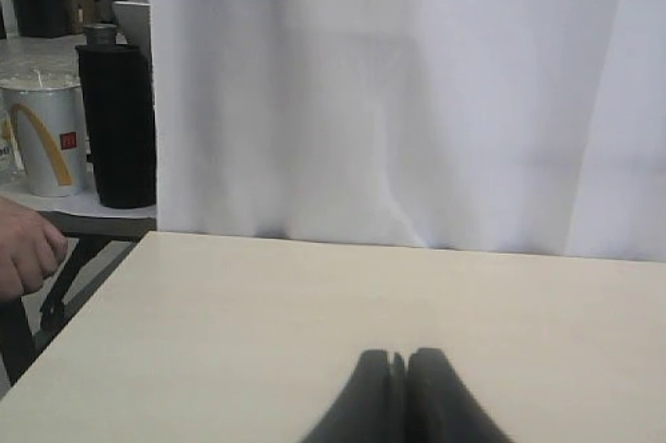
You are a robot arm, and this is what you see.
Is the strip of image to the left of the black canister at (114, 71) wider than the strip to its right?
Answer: no
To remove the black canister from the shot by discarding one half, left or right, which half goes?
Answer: left
